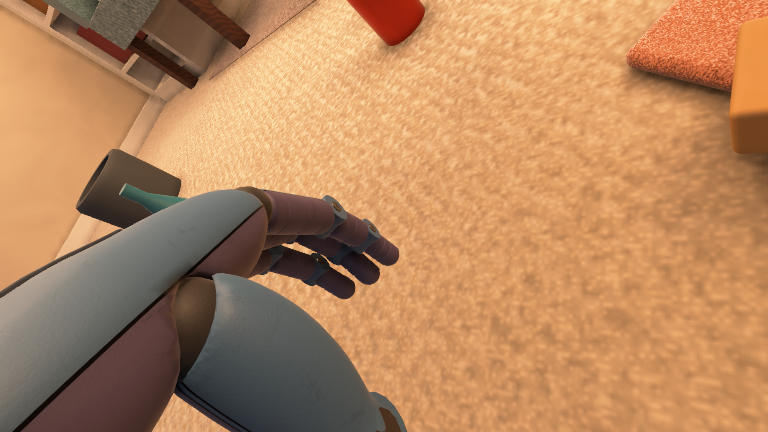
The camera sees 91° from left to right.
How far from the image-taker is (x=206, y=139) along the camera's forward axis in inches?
59.37

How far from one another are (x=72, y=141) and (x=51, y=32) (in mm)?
622

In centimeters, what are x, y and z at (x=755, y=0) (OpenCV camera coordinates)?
(33.7, -19.6, 34.4)

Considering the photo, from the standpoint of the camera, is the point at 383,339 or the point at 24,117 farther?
the point at 24,117

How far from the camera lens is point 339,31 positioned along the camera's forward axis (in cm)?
106.0

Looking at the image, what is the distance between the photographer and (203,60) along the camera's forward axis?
215.0 cm

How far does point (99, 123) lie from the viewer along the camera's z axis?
2392 mm

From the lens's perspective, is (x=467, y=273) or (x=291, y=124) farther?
(x=291, y=124)

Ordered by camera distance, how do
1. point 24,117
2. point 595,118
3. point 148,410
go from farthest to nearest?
point 24,117 → point 595,118 → point 148,410

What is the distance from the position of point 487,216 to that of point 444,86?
0.909 feet

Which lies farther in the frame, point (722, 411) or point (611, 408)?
point (611, 408)

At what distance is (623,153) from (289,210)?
1.237 feet

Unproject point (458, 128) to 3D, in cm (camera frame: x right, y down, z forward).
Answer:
(11.2, -13.1, 56.9)

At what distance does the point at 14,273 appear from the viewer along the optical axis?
6.822 ft

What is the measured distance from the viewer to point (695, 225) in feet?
1.058

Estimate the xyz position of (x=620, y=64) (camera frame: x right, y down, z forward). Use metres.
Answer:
(0.272, -0.174, 0.436)

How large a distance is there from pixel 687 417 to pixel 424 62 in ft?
2.061

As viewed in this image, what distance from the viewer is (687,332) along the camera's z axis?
0.972ft

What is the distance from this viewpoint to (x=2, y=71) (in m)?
2.089

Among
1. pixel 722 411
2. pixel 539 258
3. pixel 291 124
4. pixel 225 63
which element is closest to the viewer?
pixel 722 411

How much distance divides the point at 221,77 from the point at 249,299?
2.011m

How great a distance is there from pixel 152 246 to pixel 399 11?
78.9 cm

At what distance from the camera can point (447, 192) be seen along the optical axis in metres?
0.528
